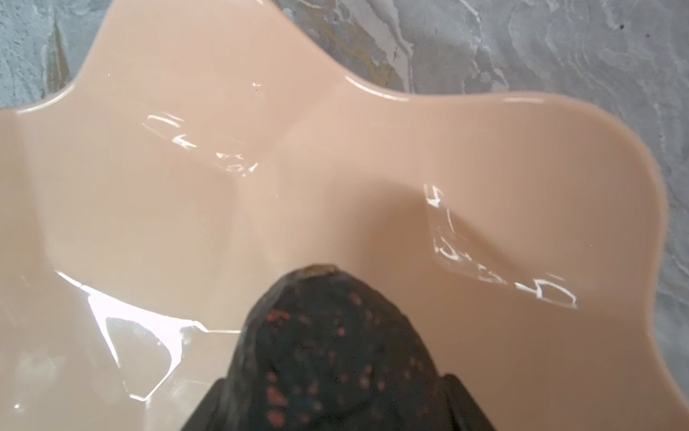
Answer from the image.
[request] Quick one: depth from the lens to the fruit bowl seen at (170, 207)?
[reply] 11.3 cm
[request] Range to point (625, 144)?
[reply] 7.2 cm
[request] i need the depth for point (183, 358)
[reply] 12.5 cm
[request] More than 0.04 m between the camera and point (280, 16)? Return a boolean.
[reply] true
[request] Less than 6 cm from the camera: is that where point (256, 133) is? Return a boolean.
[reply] false
